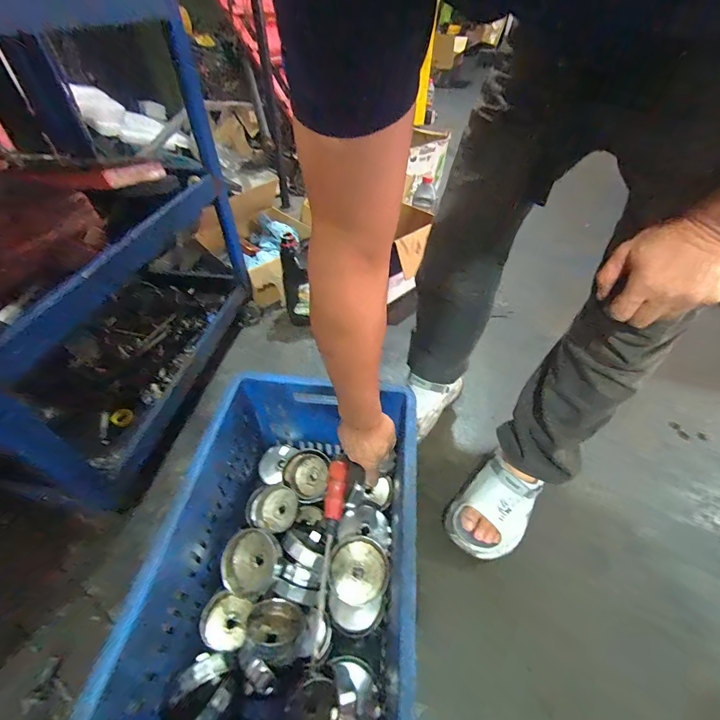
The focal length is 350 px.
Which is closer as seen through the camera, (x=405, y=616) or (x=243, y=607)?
(x=405, y=616)

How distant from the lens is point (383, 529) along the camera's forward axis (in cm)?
62.4

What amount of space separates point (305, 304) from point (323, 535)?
2.167 feet

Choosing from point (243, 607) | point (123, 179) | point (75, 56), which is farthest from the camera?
point (75, 56)

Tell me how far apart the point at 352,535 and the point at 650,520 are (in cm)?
65.0

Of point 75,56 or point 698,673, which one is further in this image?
point 75,56

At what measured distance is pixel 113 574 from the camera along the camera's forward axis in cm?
68.3

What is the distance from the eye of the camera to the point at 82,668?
599 mm

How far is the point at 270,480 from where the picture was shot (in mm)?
748

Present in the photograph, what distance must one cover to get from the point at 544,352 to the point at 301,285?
70.8 cm

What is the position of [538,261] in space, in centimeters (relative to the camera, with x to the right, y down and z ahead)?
(49.6, -27.5, 98.2)

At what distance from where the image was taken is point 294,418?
0.72 m

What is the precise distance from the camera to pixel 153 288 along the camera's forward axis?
1.13 metres

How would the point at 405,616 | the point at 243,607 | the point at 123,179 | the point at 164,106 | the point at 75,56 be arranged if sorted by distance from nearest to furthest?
1. the point at 405,616
2. the point at 243,607
3. the point at 123,179
4. the point at 75,56
5. the point at 164,106

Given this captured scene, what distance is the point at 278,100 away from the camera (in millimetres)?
1531

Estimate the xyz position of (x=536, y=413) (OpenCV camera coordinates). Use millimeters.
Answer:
(328, 99, 657)

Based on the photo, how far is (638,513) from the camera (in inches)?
30.07

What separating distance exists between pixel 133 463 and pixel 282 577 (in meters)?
0.43

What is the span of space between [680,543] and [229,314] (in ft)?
3.89

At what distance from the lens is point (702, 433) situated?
0.88 meters

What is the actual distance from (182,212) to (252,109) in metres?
1.39

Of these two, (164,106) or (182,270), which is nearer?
(182,270)

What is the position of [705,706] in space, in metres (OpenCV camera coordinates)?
(0.547, 0.548, 0.559)
